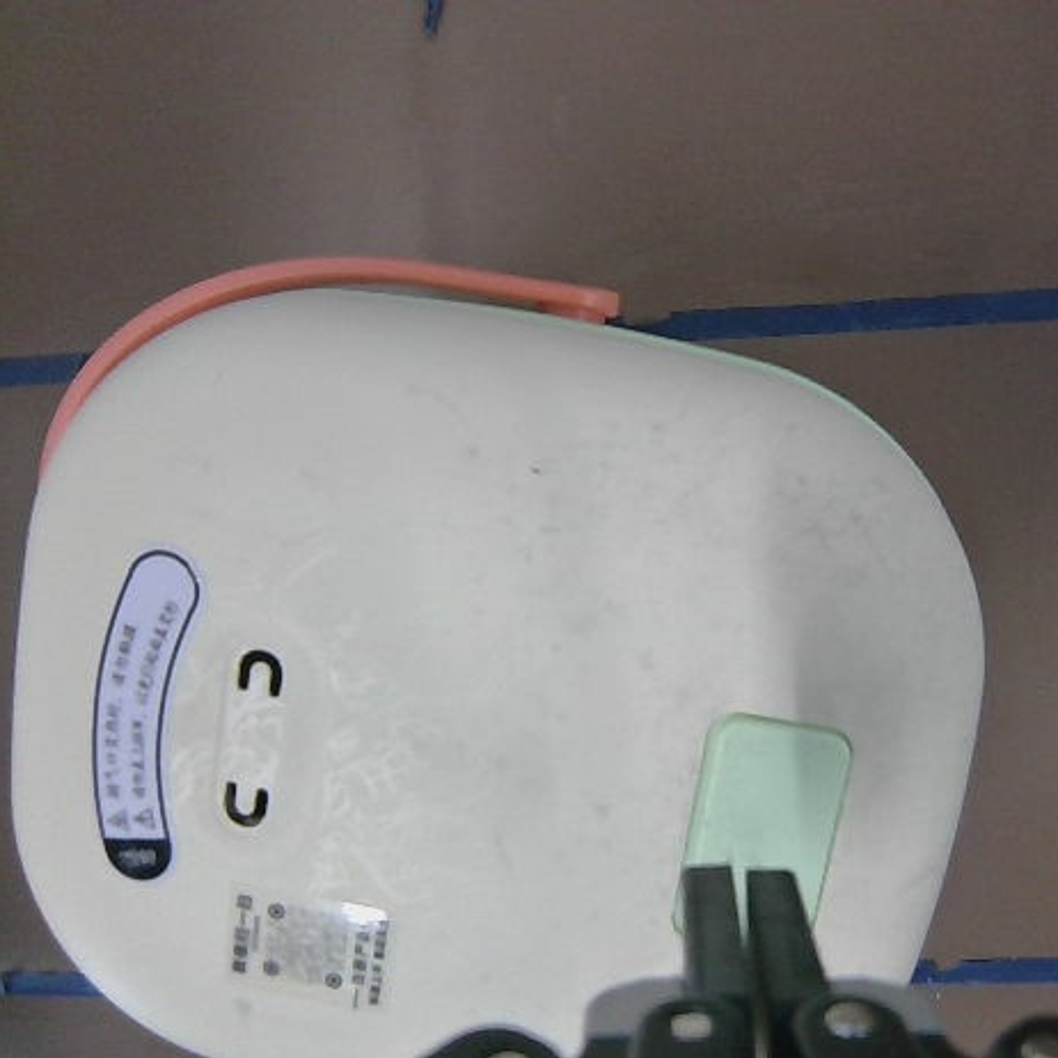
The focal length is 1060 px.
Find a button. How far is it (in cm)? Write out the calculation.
Position in the image: (775, 793)
Endpoints: (695, 802), (836, 830)
Size in pixels = √((836 - 695)² + (830 - 802)²) = 144 px
Real size ≈ 2.6 cm
Distance = focal length · real size / size in pixels = 1060 · 2.6 / 144 = 19.1 cm
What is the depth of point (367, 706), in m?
0.191
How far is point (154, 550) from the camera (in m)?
0.190
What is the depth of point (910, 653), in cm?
18.8
